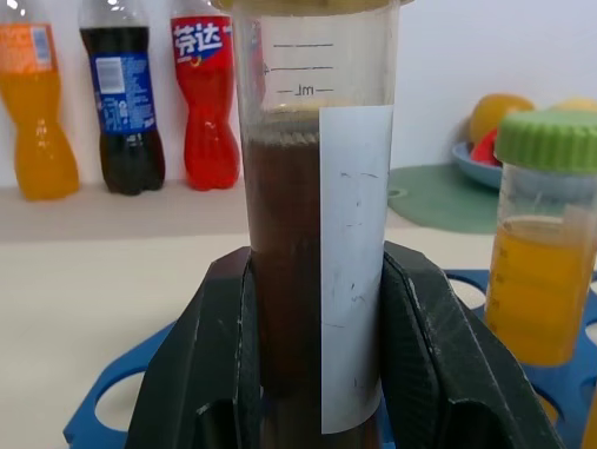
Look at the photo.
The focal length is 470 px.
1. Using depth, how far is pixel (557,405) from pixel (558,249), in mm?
About 45 mm.
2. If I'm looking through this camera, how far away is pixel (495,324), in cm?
About 16.3 cm.
